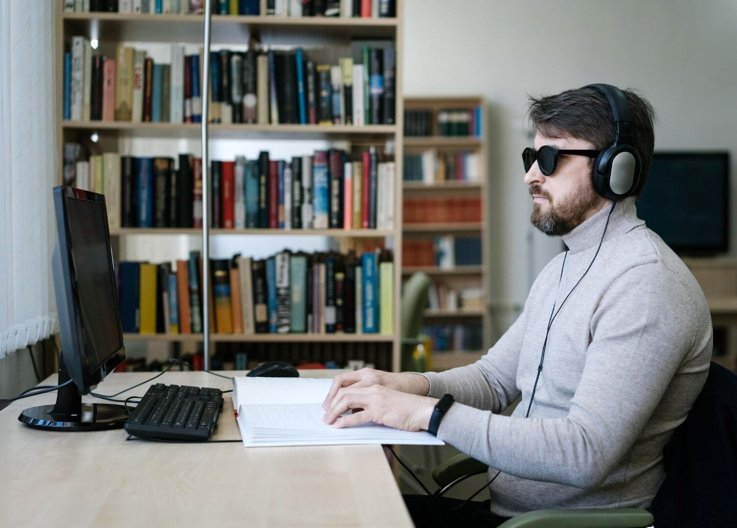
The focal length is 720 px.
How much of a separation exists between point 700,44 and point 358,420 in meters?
6.20

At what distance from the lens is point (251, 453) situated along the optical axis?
3.55 ft

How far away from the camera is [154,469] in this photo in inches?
39.4

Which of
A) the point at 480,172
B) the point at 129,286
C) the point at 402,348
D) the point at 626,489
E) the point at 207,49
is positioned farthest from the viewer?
the point at 480,172

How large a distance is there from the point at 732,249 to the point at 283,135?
495 cm

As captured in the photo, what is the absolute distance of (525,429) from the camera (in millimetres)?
1090

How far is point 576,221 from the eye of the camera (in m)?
1.36

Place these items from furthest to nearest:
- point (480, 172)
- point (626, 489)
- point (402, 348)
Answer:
point (480, 172) → point (402, 348) → point (626, 489)

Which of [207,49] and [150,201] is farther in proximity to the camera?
[150,201]

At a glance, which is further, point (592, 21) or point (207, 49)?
point (592, 21)

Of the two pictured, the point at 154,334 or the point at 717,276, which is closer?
the point at 154,334

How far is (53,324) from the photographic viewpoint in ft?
6.94

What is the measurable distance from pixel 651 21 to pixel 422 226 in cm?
269

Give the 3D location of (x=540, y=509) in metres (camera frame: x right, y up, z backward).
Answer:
(0.30, -0.42, -1.25)

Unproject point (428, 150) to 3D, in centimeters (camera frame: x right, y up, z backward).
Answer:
(48, 91, -581)

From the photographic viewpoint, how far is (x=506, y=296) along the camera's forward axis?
6172mm

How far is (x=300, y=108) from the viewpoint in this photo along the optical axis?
260 cm

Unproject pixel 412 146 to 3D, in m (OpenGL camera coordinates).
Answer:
(0.35, 0.95, -5.83)

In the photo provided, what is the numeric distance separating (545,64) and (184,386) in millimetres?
5377

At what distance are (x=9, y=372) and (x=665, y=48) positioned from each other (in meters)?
5.95

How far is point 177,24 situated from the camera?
251 centimetres

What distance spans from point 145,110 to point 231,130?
32 centimetres

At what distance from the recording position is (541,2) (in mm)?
6094
